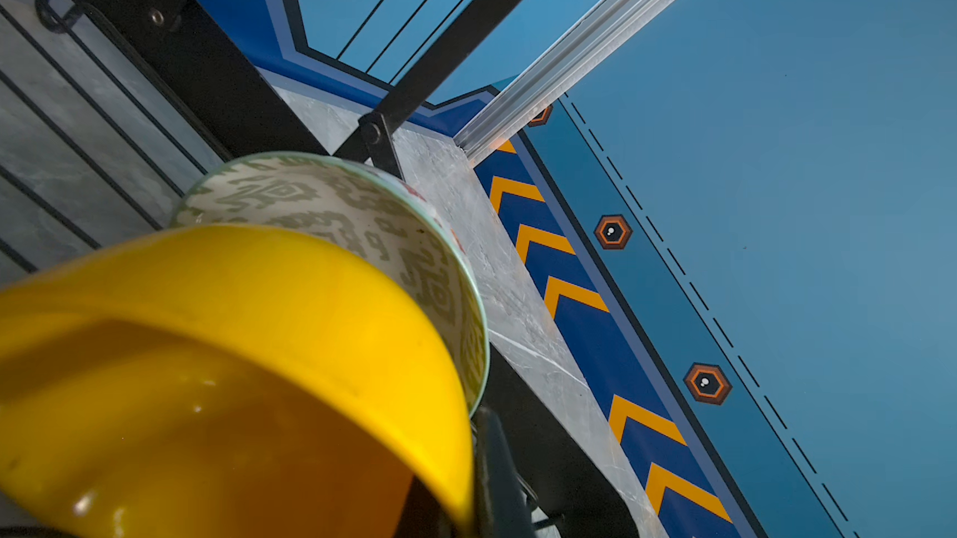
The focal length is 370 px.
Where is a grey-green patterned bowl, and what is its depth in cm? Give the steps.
Pixel: (326, 197)
Edge pixels: (224, 164), (486, 328)
Span in the image = √((486 - 224)² + (328 - 164)²) = 309 px
Real span ≈ 9.5 cm
Depth = focal length × real span / span in the image = 370 × 9.5 / 309 = 11.4 cm
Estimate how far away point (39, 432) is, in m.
0.086
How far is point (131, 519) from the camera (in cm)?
10.0
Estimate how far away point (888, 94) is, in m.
0.373
